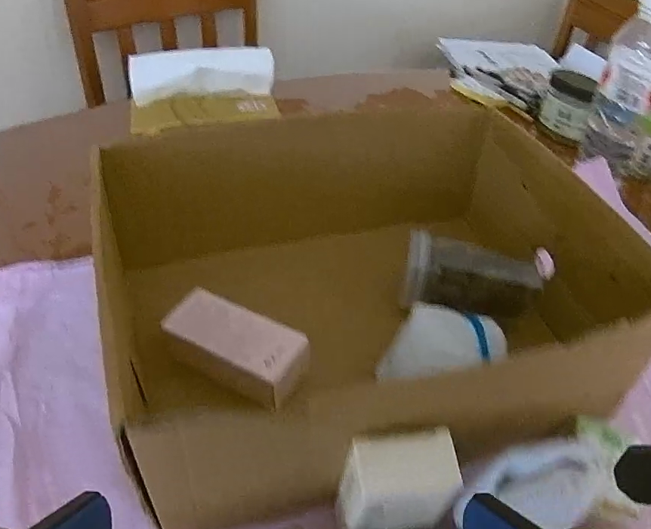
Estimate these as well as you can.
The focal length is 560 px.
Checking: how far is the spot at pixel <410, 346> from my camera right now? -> 301 mm, roughly.
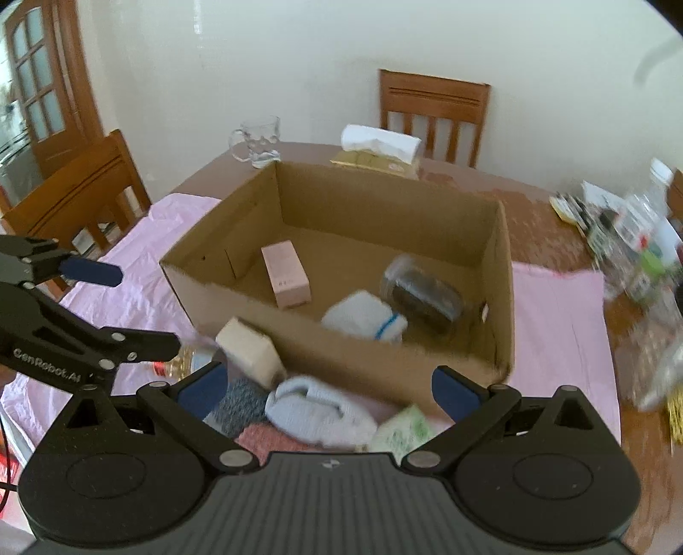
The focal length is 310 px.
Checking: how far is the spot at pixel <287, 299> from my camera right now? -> 346 mm, roughly.
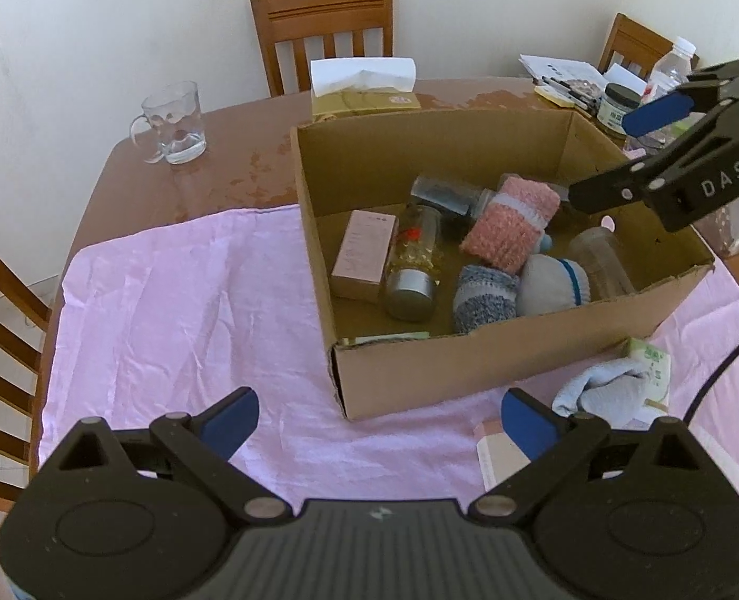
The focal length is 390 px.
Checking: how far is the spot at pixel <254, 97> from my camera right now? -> 1023 mm, roughly.
